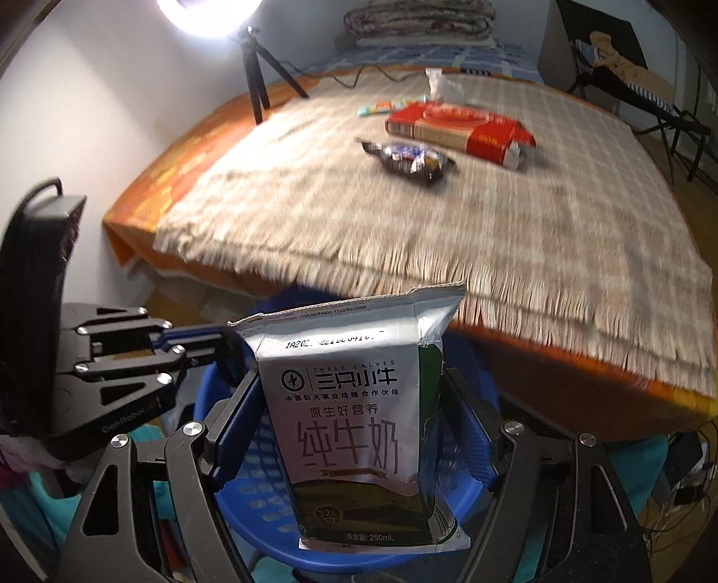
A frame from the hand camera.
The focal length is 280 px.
depth gap the point at (x=470, y=173) vs the milk carton at (x=359, y=418): 5 inches
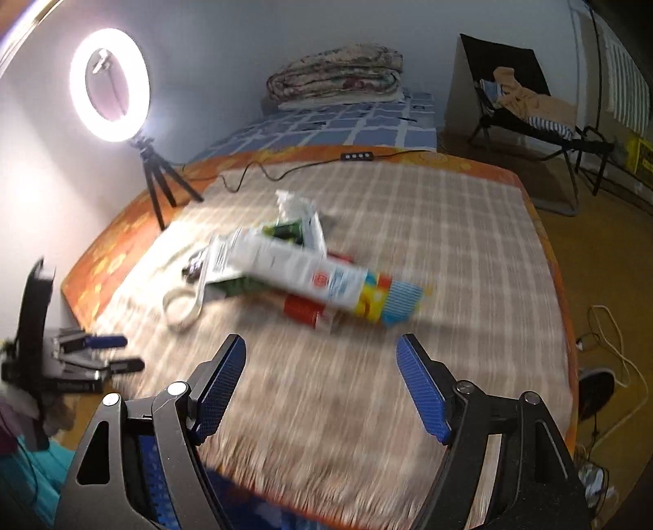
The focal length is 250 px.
depth gap the tripod at (x=159, y=173) vs the long white packet at (x=310, y=277): 8 inches
